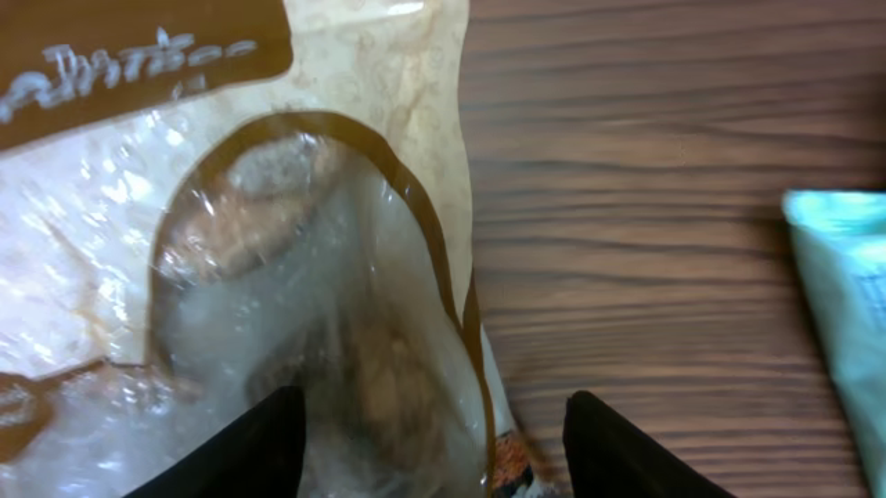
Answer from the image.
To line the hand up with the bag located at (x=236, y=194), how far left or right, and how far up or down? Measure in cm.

left 5.3, up 3.5

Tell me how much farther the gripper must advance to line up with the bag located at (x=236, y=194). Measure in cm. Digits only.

4.0

